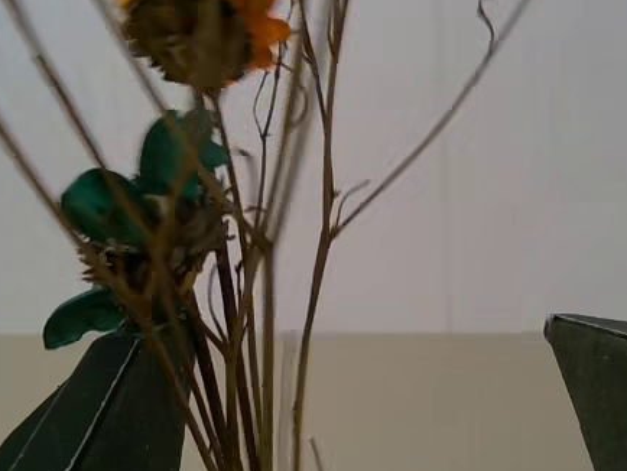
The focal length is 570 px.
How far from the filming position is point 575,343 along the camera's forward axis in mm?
94

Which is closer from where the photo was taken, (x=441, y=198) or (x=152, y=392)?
(x=152, y=392)

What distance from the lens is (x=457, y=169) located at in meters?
0.564

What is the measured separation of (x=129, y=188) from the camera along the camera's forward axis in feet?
0.312

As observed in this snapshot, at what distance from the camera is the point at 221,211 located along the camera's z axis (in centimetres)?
9.8

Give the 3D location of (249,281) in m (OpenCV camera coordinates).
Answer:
(-0.014, 0.010, 0.128)

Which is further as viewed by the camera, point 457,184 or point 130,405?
point 457,184

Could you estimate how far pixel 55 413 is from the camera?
66mm

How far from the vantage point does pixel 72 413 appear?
66mm

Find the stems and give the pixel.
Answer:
(243, 403)

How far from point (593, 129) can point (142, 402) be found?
54.8 cm

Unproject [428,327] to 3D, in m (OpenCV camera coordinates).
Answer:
(0.125, 0.099, 0.610)

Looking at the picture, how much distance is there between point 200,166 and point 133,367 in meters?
0.035

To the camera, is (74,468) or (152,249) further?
(152,249)

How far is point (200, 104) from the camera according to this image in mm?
101

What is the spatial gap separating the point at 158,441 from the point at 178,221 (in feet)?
0.116

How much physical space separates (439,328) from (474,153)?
0.188 metres

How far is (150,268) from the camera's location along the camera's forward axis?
0.092 meters
